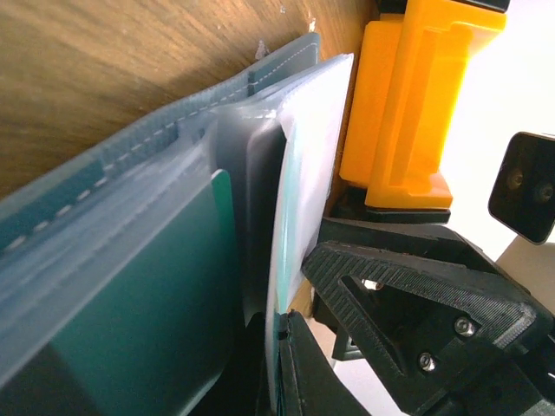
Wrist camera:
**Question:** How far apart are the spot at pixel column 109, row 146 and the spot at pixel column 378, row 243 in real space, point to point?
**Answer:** Approx. 136 millimetres.

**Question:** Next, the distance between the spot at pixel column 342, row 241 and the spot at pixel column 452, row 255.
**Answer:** Approx. 57 millimetres.

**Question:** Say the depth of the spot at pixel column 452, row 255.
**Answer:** Approx. 165 millimetres.

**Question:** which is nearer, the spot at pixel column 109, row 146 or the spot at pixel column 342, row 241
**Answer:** The spot at pixel column 109, row 146.

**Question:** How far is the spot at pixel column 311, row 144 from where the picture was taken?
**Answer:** Approx. 97 millimetres.

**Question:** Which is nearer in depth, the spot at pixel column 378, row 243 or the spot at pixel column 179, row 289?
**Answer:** The spot at pixel column 179, row 289.

